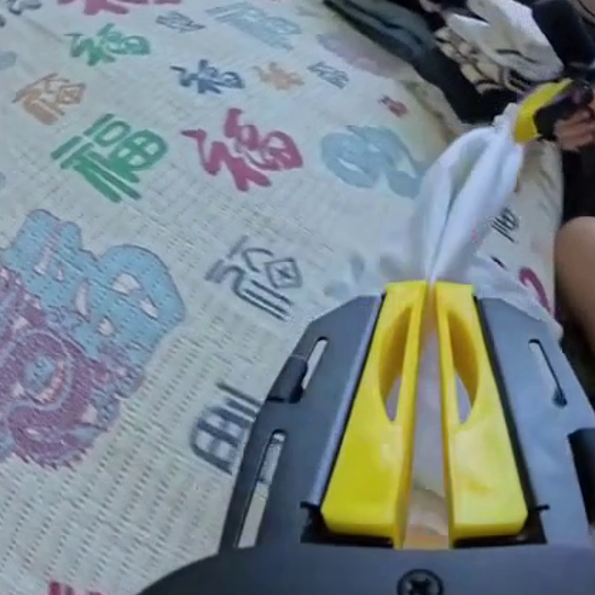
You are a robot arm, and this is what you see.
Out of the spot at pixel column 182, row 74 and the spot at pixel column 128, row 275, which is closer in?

That would be the spot at pixel column 128, row 275.

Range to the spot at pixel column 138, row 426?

I'd say 26.0 centimetres.

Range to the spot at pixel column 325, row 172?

Maybe 44.1 centimetres.

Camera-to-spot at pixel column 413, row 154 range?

About 52.1 centimetres from the camera.

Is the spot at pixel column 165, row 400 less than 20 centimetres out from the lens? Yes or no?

No

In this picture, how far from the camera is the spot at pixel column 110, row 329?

28.6 centimetres from the camera.

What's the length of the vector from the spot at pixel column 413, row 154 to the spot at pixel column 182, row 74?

32.8 centimetres or so.

